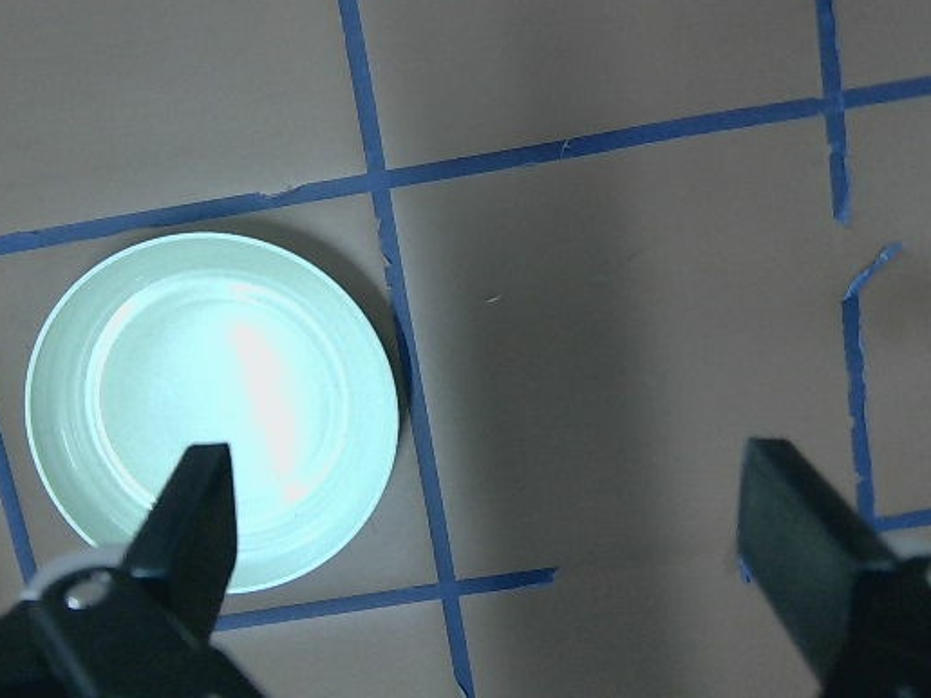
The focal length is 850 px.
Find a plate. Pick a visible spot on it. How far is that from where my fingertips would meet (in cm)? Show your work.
Where the fingertips would meet: pixel (485, 465), depth ~ 15.9 cm
Plate: pixel (196, 337), depth ~ 45.8 cm
Forward = object depth - fingertip depth = 45.8 - 15.9 = 29.9 cm
Right of the fingertips ~ -13.5 cm
Down from the fingertips ~ 0.3 cm
Straight-line distance = sqrt(forward**2 + right**2 + down**2) = sqrt(29.9**2 + (-13.5)**2 + 0.3**2) = 32.8 cm
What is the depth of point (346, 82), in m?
0.437
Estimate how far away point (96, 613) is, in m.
0.097
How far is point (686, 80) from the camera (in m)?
0.434
